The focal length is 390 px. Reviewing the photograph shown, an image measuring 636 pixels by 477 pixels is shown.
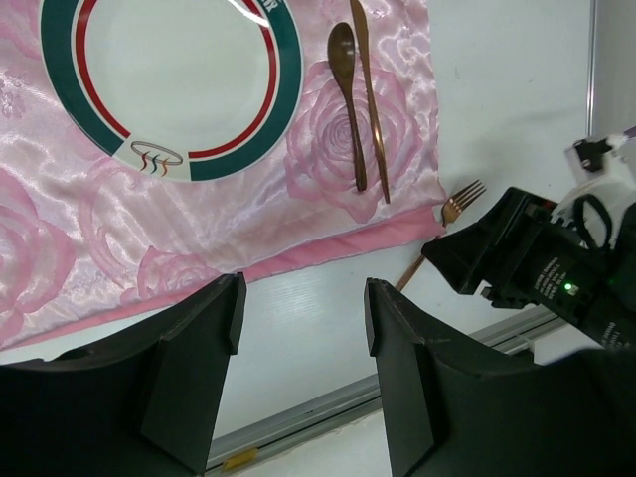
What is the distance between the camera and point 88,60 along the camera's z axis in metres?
0.296

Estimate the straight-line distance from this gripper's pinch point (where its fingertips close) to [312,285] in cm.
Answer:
27.3

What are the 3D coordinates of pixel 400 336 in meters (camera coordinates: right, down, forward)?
(0.020, 0.022, 0.093)

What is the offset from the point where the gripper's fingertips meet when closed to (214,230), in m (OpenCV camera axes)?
(-0.088, -0.028, 0.206)

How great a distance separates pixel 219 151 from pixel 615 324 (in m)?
0.329

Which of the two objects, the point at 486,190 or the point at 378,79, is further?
the point at 486,190

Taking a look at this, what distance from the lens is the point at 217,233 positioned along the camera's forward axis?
1.169 feet

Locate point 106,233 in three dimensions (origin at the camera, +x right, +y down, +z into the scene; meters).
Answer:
(-0.176, -0.008, 0.322)

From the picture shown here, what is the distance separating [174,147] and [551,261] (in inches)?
12.51

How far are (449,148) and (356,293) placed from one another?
0.669ft

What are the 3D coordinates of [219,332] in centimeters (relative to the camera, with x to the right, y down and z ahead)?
(-3.2, 2.9, 12.5)

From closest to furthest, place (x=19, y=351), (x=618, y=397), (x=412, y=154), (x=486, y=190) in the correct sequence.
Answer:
1. (x=618, y=397)
2. (x=19, y=351)
3. (x=412, y=154)
4. (x=486, y=190)

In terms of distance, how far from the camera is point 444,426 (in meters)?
0.062

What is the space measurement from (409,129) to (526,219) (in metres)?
0.170

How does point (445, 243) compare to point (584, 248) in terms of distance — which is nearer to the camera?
point (584, 248)

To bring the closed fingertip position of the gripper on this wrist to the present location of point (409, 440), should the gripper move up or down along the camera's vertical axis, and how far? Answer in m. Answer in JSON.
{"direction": "down", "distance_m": 0.027}

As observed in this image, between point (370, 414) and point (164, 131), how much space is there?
39.4 centimetres

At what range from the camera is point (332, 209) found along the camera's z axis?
1.293 ft

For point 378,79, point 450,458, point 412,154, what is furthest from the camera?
point 412,154

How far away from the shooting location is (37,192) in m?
0.300

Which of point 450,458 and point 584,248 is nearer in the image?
point 450,458

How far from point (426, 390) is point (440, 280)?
1.464 feet

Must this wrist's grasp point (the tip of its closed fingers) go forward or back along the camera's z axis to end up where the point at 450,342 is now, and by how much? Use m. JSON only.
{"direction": "back", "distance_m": 0.065}

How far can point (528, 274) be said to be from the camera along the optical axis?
0.310 m

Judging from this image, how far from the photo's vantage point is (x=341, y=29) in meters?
0.373

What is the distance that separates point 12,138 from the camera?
0.287 m

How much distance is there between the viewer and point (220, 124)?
0.345 metres
